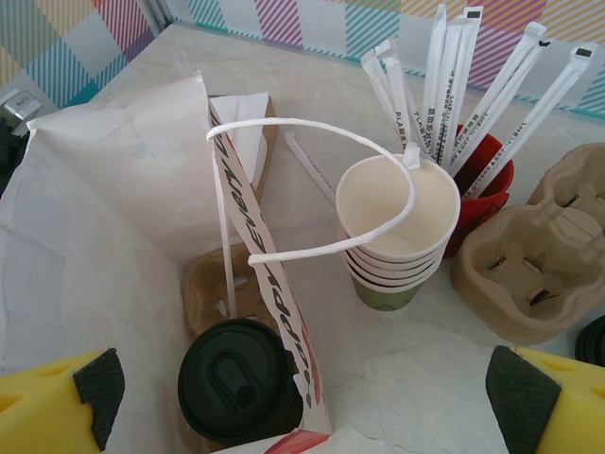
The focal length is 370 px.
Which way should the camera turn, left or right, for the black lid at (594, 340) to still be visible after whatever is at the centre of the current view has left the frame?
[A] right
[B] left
[A]
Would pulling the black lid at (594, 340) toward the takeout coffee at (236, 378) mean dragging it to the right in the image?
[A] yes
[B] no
[B]
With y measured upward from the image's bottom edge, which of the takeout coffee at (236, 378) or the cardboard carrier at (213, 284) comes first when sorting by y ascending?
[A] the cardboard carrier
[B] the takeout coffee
[B]
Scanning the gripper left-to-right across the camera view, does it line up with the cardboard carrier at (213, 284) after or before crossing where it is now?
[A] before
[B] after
[A]
